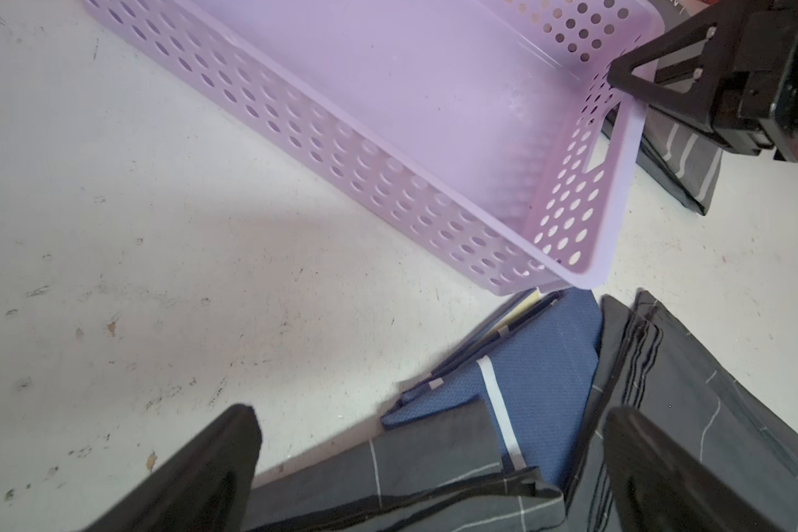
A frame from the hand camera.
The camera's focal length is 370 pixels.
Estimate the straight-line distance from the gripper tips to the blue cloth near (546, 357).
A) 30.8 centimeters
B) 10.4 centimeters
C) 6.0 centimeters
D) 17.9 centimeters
D
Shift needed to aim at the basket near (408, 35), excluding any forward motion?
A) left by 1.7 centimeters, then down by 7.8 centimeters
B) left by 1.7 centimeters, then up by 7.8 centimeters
B
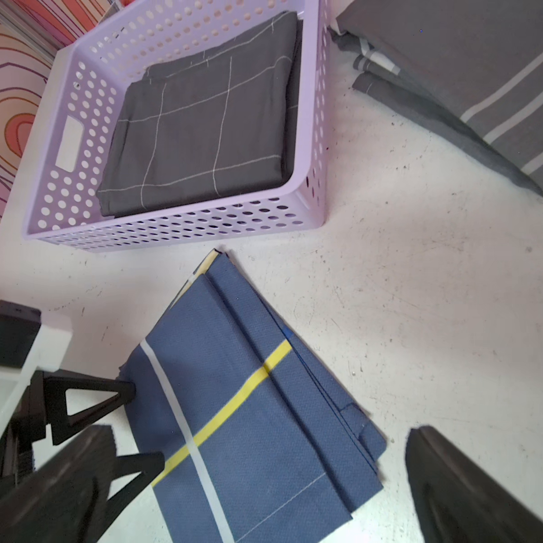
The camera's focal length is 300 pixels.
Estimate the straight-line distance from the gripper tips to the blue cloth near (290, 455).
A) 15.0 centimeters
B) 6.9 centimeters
A
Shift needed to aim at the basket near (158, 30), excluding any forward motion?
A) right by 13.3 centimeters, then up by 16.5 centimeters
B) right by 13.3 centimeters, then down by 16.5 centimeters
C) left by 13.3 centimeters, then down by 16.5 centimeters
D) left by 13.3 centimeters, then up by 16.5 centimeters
D
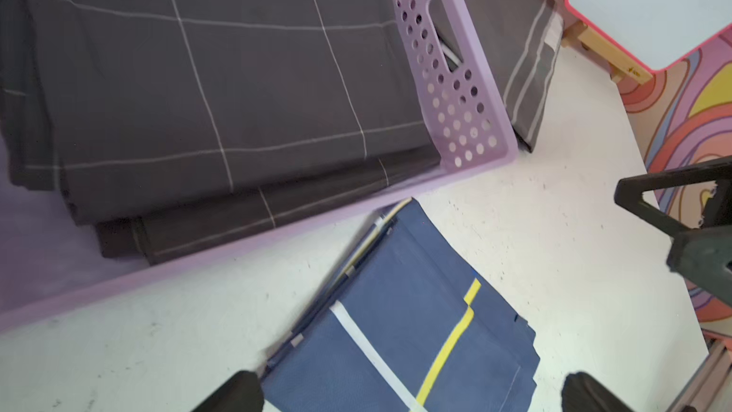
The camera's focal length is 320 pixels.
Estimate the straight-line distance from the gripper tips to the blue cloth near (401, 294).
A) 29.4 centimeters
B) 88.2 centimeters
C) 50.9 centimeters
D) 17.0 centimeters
D
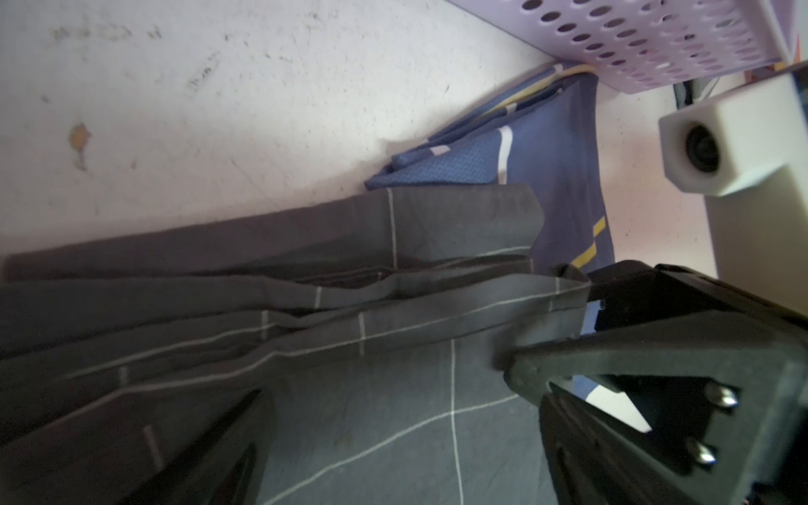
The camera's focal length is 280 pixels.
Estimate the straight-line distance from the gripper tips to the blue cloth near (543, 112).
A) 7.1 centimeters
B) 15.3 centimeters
B
